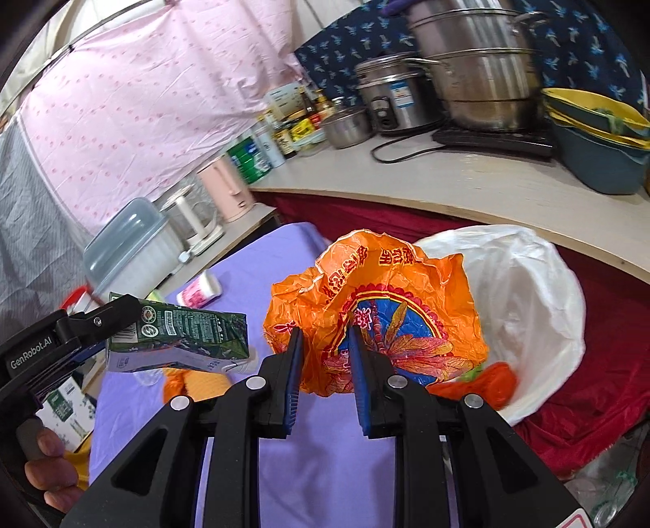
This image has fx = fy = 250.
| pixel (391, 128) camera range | 0.643 m |
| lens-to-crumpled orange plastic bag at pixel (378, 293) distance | 0.124 m |
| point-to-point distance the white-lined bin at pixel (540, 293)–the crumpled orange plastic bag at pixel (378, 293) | 0.218 m |
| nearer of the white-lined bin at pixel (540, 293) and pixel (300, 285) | Pixel (300, 285) |
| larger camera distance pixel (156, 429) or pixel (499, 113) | Pixel (499, 113) |
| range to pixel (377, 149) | 0.633 m |
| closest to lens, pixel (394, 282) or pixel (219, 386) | Pixel (394, 282) |
